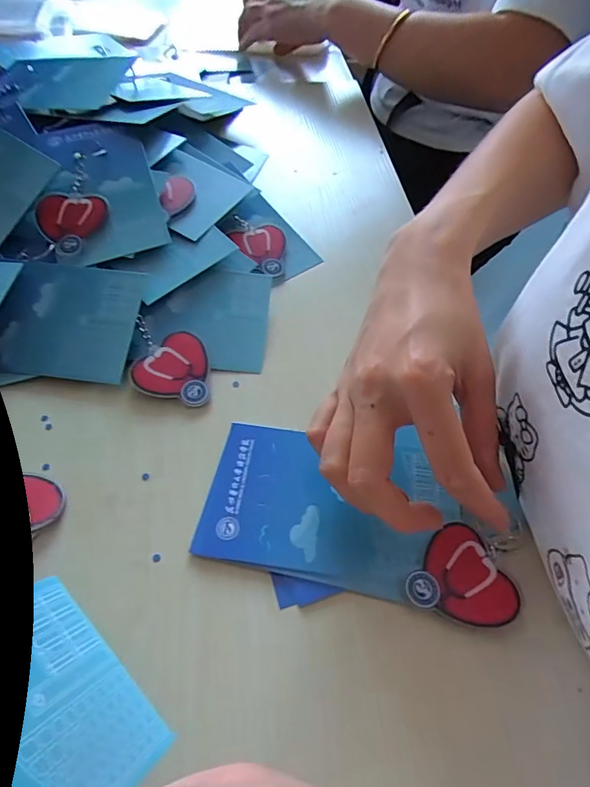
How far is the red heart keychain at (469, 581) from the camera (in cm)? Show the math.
Endpoints: (405, 589), (518, 589)
Physical size ≈ 5.7 cm
Size in the image = 518 - 405 = 113 px
Focal length ≈ 460 px
Distance = focal length * physical size / size in the image = 460 * 5.7 / 113 = 23.2 cm
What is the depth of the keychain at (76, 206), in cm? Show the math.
Endpoints: (86, 157), (36, 223)
Physical size ≈ 6.0 cm
Size in the image = sqrt((86 - 36)^2 + (223 - 157)^2) = 83 px
Distance = focal length * physical size / size in the image = 460 * 6.0 / 83 = 33.3 cm
